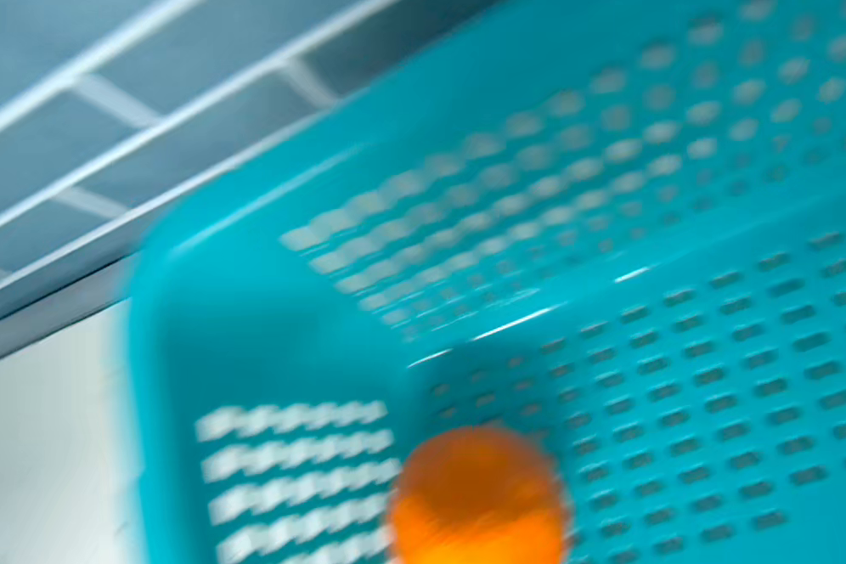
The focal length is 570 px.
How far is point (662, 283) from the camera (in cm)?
20.4
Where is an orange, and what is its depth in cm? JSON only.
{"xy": [479, 506], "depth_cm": 16.5}
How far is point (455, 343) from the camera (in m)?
0.229
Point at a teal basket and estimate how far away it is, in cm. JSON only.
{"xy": [774, 223], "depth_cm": 19.4}
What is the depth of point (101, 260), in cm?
33.4
